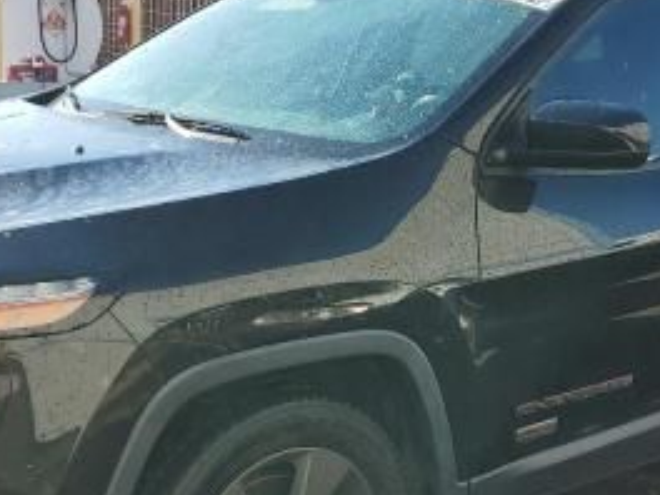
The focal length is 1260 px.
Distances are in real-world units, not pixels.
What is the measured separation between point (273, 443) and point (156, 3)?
14767 millimetres

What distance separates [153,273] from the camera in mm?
2453

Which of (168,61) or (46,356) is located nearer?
(46,356)

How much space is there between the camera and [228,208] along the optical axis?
2.62 m

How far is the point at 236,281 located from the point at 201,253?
3.6 inches

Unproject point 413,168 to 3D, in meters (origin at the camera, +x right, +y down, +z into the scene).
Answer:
(0.19, -0.18, 2.90)

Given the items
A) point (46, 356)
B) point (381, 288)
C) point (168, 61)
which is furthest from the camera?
point (168, 61)

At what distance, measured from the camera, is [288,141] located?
10.1 ft

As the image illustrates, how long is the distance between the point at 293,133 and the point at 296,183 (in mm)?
434

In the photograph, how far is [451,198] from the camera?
9.63ft

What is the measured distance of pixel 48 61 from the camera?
43.8ft

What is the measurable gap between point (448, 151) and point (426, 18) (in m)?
0.66

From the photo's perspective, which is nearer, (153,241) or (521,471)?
(153,241)

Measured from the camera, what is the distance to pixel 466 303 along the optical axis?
2.93 metres

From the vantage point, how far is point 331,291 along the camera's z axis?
106 inches

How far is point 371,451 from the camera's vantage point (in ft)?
9.33

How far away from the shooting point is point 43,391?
2.31 metres

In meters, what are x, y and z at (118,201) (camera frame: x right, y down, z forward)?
(-0.43, -0.09, 2.60)

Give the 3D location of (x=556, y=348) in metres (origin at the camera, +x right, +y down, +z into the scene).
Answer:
(0.56, 0.25, 3.14)

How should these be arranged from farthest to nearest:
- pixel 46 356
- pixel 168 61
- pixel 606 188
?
1. pixel 168 61
2. pixel 606 188
3. pixel 46 356

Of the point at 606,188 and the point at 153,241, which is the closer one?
the point at 153,241

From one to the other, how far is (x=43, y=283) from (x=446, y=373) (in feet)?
3.31

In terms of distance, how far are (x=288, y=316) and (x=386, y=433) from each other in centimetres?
48
